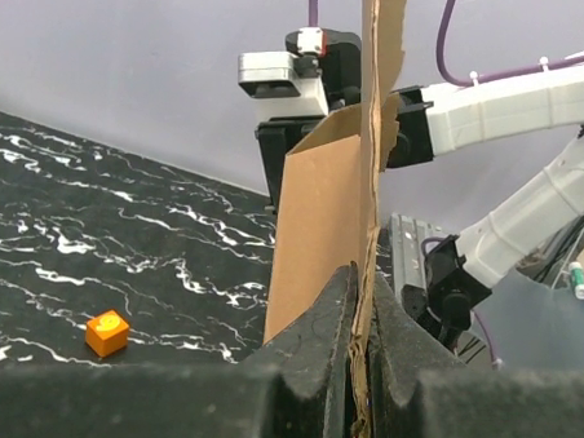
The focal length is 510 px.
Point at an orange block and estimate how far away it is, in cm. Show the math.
Location: (107, 331)
Endpoints: (88, 343), (126, 324)
Apparent size = sqrt((126 - 88)^2 + (343 - 324)^2) = 42 px
Actual size: about 4.0 cm
Depth = focal length * actual size / apparent size = 510 * 4.0 / 42 = 48.6 cm
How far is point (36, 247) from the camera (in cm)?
58.1
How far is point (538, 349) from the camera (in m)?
0.762
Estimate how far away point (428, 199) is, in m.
0.909
